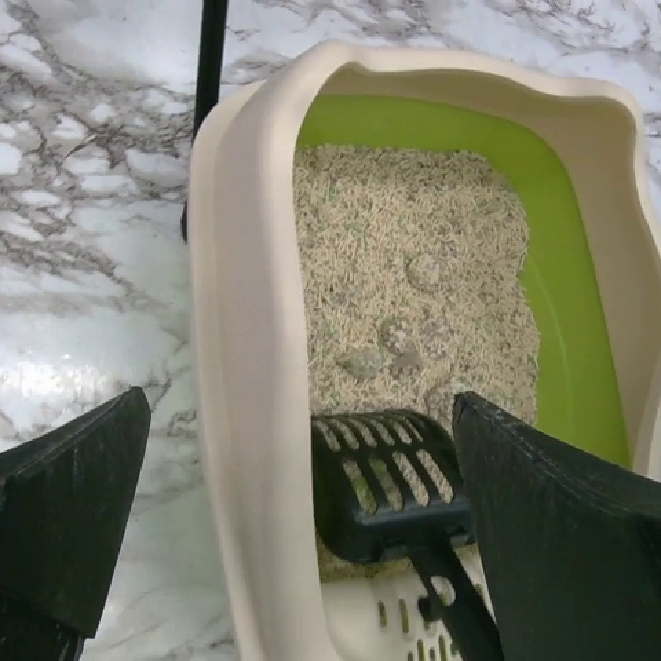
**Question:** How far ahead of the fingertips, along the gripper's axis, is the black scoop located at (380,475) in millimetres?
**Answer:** 47 mm

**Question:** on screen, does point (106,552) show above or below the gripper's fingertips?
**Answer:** Below

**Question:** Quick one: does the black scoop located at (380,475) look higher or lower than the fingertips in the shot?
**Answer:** Lower

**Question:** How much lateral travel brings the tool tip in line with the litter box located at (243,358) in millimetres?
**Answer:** 30 mm to the left

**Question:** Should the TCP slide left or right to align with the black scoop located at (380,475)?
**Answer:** Right

